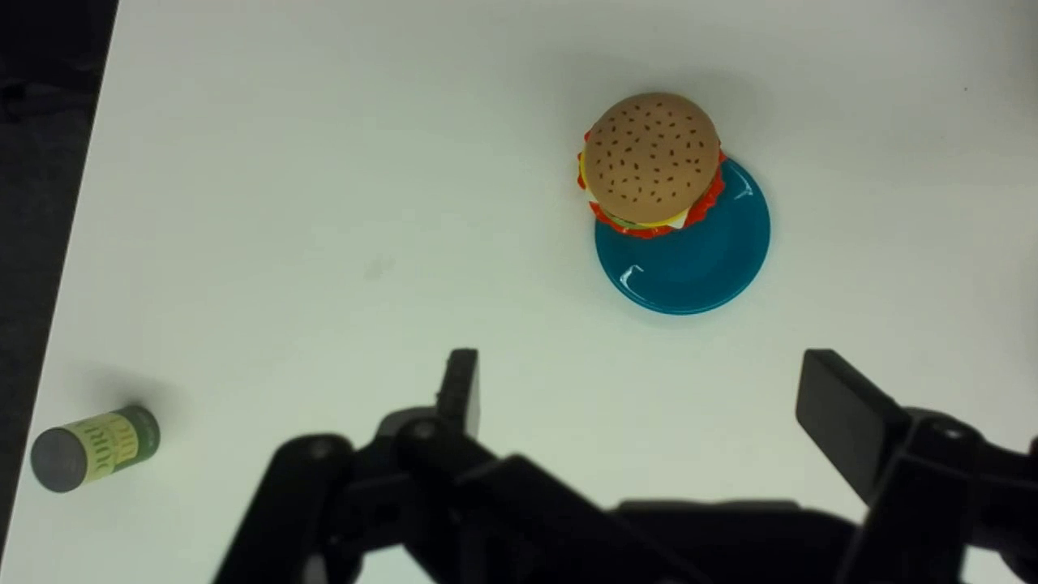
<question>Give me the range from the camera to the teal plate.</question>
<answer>0.354 metres.</answer>
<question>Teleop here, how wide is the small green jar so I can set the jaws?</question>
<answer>0.042 metres.</answer>
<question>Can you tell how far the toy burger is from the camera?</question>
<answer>0.290 metres.</answer>
